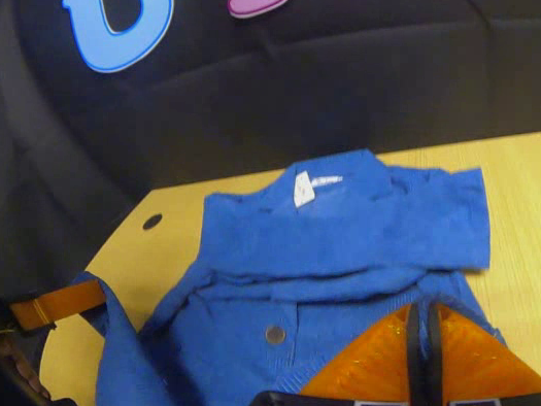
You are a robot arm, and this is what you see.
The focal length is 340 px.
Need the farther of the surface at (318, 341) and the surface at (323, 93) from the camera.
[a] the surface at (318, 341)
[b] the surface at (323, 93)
[b] the surface at (323, 93)
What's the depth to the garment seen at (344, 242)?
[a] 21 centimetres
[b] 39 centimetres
[b] 39 centimetres
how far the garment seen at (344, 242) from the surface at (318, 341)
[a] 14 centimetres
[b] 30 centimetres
[a] 14 centimetres
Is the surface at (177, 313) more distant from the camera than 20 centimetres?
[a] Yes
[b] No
[a] Yes
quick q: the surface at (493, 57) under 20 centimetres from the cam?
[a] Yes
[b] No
[b] No
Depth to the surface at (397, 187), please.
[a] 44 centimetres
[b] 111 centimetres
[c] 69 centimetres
[a] 44 centimetres
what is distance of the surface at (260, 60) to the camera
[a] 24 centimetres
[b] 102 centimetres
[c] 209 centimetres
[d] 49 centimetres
[d] 49 centimetres
